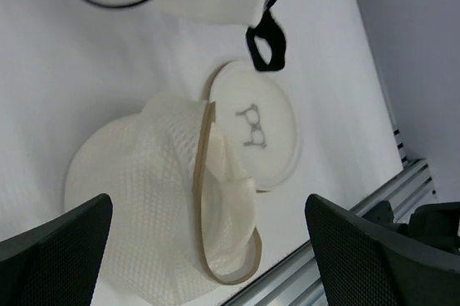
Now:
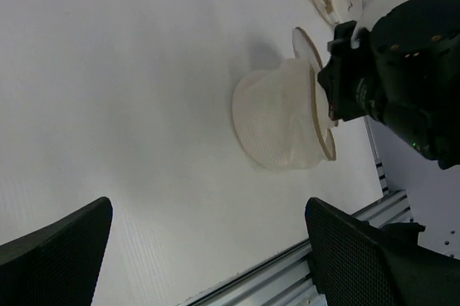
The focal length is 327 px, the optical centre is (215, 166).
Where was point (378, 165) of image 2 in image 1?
[395, 132]
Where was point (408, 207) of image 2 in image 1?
[430, 178]
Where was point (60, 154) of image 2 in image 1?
out of view
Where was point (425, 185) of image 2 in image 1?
[450, 151]
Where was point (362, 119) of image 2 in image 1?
[376, 80]
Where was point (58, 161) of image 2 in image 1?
out of view
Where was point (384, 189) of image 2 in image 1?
[403, 159]
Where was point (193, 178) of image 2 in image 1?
hidden
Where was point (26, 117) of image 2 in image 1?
out of view
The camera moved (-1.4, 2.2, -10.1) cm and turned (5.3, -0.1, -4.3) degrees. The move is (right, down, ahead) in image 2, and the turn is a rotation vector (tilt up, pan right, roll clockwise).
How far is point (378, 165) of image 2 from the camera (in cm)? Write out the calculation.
Same point in image 1: (395, 132)
Lens distortion: small
Without the rotation = (395, 132) rotated by (-5.3, 0.1, 4.3) degrees = (396, 176)
Shift in x = 396 - 378 = 18 px
Pixels from centre = 396 - 215 = 181 px
Depth = (focal length × move right - pixels from centre × move ahead) / shift = (327 × (-1.4) - 181 × (-10.1)) / 18 = (-457.8 - (-1828.1)) / 18 = 1370.3 / 18 = 76.1 cm
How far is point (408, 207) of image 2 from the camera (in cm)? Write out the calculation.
Same point in image 1: (430, 178)
Lens distortion: small
Without the rotation = (430, 178) rotated by (-5.3, 0.1, 4.3) degrees = (430, 225)
Shift in x = 430 - 408 = 22 px
Pixels from centre = 430 - 215 = 215 px
Depth = (focal length × move right - pixels from centre × move ahead) / shift = (327 × (-1.4) - 215 × (-10.1)) / 22 = (-457.8 - (-2171.5)) / 22 = 1713.7 / 22 = 77.9 cm
